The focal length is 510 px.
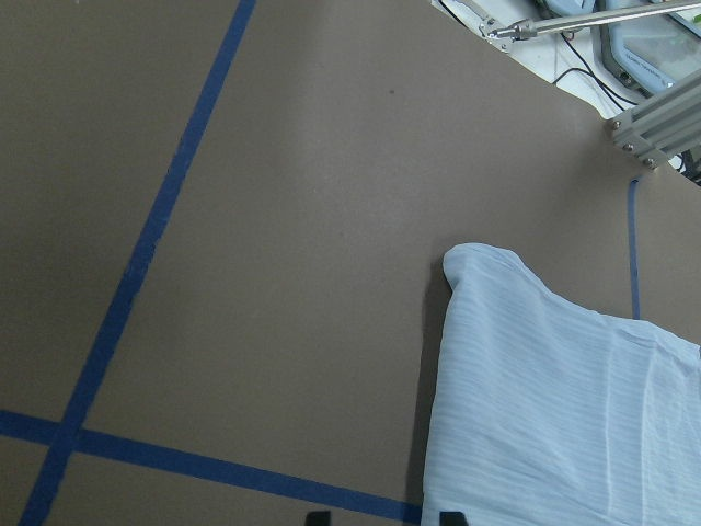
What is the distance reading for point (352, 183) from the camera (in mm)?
346

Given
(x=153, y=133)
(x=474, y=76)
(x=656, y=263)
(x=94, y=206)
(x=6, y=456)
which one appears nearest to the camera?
(x=6, y=456)

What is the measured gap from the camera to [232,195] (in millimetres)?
301

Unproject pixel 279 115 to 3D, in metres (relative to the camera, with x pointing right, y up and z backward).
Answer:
(-0.047, 0.099, -0.334)

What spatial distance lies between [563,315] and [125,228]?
0.32 m

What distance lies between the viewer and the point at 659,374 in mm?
441

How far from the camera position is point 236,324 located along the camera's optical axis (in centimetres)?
27.8

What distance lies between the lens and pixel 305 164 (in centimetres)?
33.2

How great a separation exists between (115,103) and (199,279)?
110 millimetres

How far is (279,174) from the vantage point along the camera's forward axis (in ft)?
1.05

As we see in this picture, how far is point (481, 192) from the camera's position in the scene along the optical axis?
0.41 m

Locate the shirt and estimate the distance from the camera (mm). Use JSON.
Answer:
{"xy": [559, 416], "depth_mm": 370}

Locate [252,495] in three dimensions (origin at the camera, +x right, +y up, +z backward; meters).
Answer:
(-0.049, -0.115, -0.255)

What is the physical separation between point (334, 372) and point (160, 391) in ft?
0.32

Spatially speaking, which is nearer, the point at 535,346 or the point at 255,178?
the point at 255,178

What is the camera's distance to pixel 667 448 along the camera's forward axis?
1.371ft

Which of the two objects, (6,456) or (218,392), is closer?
(6,456)
